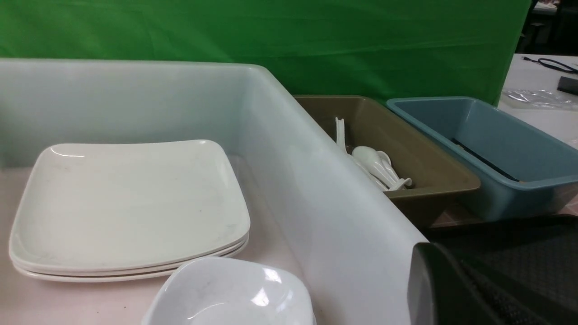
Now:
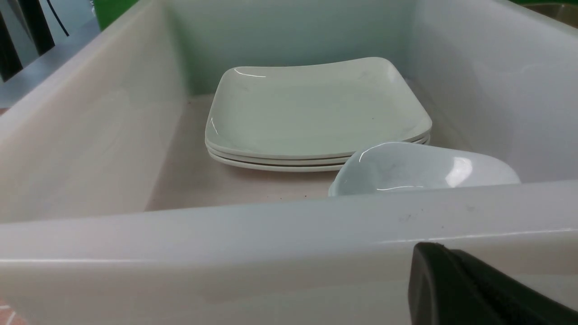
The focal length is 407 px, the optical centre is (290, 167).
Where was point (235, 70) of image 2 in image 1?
[52, 150]
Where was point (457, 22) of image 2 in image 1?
[275, 124]
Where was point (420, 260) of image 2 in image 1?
on the gripper
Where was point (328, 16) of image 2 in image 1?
[160, 98]
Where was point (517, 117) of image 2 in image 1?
[316, 225]
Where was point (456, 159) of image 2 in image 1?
[262, 274]
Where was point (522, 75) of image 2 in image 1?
[318, 192]
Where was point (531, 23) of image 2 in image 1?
[324, 151]
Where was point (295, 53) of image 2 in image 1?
[126, 129]
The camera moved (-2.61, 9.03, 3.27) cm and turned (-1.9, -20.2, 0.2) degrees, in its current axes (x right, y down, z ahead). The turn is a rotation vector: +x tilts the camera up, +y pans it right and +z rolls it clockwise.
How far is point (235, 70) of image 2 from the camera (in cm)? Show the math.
In image 1: (52, 150)
Lens distortion: small
Without the rotation = (52, 150) rotated by (1.9, 20.2, -0.2) degrees = (217, 140)
Disparity in y = 140 - 70 = 70 px
Pixels from centre = 140 - 167 = -27 px
Depth = (focal length × move down - pixels from centre × move ahead) / disparity = (407 × 9.03 - (-27) × 3.27) / 70 = (3675.21 - (-88.29)) / 70 = 3763.5 / 70 = 53.8 cm
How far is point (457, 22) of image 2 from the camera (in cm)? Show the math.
In image 1: (275, 124)
Lens distortion: small
Without the rotation = (275, 124) rotated by (1.9, 20.2, -0.2) degrees = (423, 107)
Disparity in y = 107 - 22 = 85 px
Pixels from centre = 107 - 167 = -60 px
Depth = (focal length × move down - pixels from centre × move ahead) / disparity = (407 × 9.03 - (-60) × 3.27) / 85 = (3675.21 - (-196.2)) / 85 = 3871.41 / 85 = 45.5 cm
